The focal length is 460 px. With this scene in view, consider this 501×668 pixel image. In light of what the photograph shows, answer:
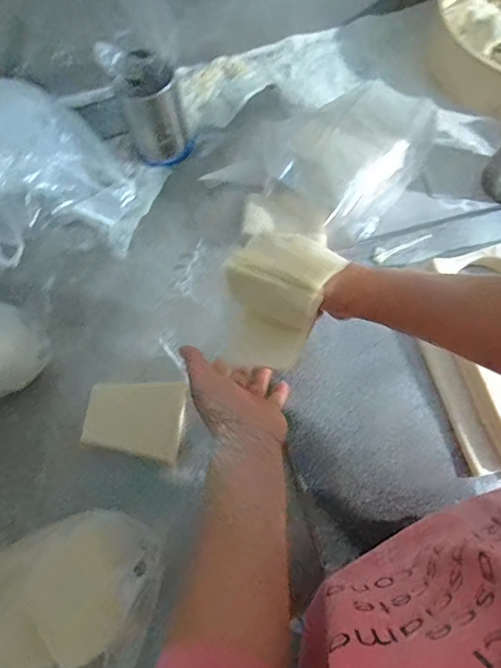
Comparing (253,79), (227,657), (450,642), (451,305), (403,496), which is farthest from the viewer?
(253,79)

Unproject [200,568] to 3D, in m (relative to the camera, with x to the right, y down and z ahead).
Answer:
(-0.033, 0.158, 0.307)

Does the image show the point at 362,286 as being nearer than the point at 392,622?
No

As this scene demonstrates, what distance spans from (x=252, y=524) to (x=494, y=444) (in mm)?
312

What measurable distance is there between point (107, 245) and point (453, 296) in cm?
45.4

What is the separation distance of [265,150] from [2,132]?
33.3 centimetres

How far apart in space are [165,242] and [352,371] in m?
0.302

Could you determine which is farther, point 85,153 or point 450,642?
point 85,153

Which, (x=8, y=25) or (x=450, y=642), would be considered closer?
(x=450, y=642)

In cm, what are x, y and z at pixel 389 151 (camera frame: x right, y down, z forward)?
(17.6, -23.1, 57.8)

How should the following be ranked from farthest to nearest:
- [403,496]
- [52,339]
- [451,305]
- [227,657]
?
[52,339], [403,496], [451,305], [227,657]

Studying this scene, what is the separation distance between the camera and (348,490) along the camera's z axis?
0.494m

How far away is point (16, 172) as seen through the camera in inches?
22.44

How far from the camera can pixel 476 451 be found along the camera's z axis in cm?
50.0

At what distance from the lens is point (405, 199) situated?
638 millimetres

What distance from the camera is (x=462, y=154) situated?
0.664 meters

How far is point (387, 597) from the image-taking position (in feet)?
1.045

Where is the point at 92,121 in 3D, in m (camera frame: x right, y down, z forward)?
(-0.234, -0.314, 0.676)

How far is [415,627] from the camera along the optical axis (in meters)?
0.270

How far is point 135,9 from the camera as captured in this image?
0.625m

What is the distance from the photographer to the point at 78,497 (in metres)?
0.536

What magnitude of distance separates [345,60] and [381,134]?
24.6cm

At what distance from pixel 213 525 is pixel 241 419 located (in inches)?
3.25
